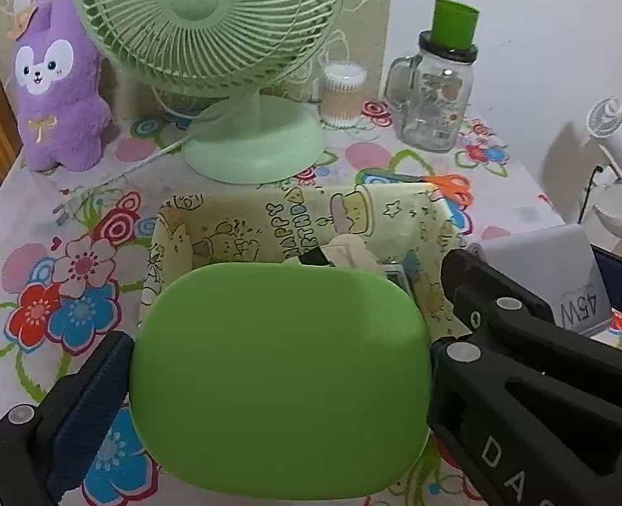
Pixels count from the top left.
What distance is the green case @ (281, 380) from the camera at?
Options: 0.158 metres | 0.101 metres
0.101 metres
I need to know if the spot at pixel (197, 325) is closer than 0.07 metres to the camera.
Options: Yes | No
No
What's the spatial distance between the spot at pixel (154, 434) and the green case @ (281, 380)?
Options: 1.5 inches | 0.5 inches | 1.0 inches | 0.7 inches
1.5 inches
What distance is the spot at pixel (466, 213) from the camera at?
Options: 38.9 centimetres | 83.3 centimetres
38.9 centimetres
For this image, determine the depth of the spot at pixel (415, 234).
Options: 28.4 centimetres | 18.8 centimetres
28.4 centimetres
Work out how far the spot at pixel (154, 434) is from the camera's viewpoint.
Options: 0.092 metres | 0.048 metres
0.092 metres
